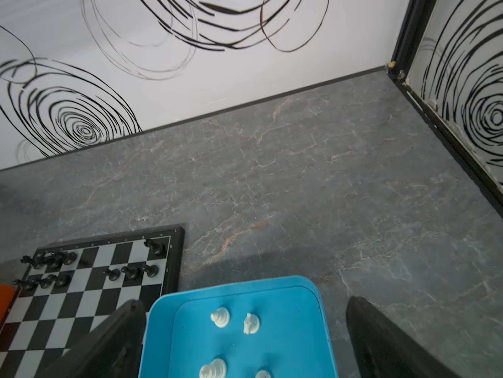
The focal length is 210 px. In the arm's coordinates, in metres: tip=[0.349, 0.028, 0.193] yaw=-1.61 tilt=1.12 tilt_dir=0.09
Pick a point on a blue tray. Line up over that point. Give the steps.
Blue tray: at (290, 349)
Where the gripper would land: (284, 336)
Error right in the picture: about 0.004 m
Error up in the picture: about -0.012 m
Picture right, in the arm's axes = (cos(yaw), sin(yaw)) = (cos(-1.61), sin(-1.61)) = (-0.039, -0.999)
Picture up, in the arm's axes = (-sin(yaw), cos(yaw)) = (0.999, -0.039)
Move = error right * picture right + error up * picture up = 0.004 * (-0.039, -0.999) + (-0.012) * (0.999, -0.039) = (-0.012, -0.004) m
Target = tip + move = (0.349, 0.028) + (-0.012, -0.004) = (0.337, 0.024) m
Length of the move = sqrt((-0.012)^2 + (-0.004)^2) = 0.013 m
Lined up before the move (within 0.02 m)? 0.013 < 0.02, so yes
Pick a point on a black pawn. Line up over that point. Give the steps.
Black pawn: at (152, 271)
Where the gripper would land: (284, 336)
Error right in the picture: about -0.171 m
Error up in the picture: about 0.072 m
Picture right, in the arm's axes = (cos(yaw), sin(yaw)) = (cos(-1.61), sin(-1.61)) = (-0.039, -0.999)
Picture up, in the arm's axes = (-sin(yaw), cos(yaw)) = (0.999, -0.039)
Move = error right * picture right + error up * picture up = -0.171 * (-0.039, -0.999) + 0.072 * (0.999, -0.039) = (0.079, 0.168) m
Target = tip + move = (0.349, 0.028) + (0.079, 0.168) = (0.428, 0.196) m
Length of the move = sqrt(0.079^2 + 0.168^2) = 0.186 m
Lined up before the move (within 0.02 m)? 0.186 >= 0.02, so no
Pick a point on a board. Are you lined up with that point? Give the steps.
Board: at (53, 315)
Where the gripper would land: (284, 336)
Error right in the picture: about -0.322 m
Error up in the picture: about 0.027 m
Picture right, in the arm's axes = (cos(yaw), sin(yaw)) = (cos(-1.61), sin(-1.61)) = (-0.039, -0.999)
Picture up, in the arm's axes = (-sin(yaw), cos(yaw)) = (0.999, -0.039)
Move = error right * picture right + error up * picture up = -0.322 * (-0.039, -0.999) + 0.027 * (0.999, -0.039) = (0.040, 0.321) m
Target = tip + move = (0.349, 0.028) + (0.040, 0.321) = (0.389, 0.349) m
Length of the move = sqrt(0.040^2 + 0.321^2) = 0.323 m
Lined up (within 0.02 m)? 0.323 >= 0.02, so no
